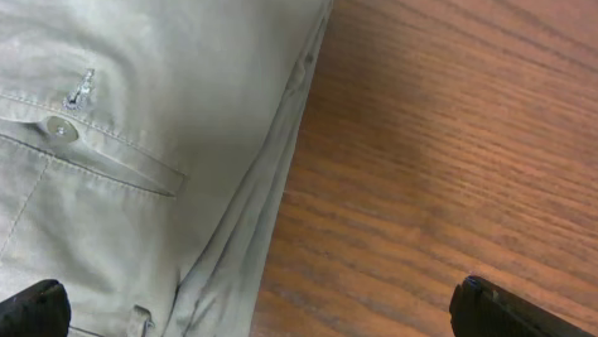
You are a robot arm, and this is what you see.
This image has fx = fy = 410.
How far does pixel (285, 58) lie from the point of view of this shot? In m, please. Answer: Approximately 0.214 m
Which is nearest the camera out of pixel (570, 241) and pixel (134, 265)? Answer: Pixel (134, 265)
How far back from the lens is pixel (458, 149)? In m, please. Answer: Approximately 0.249 m
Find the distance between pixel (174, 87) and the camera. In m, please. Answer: Approximately 0.197 m
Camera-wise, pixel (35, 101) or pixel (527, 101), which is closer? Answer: Pixel (35, 101)
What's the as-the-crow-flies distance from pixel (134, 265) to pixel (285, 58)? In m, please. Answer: Approximately 0.127 m
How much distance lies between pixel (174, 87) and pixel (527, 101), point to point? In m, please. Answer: Approximately 0.213 m
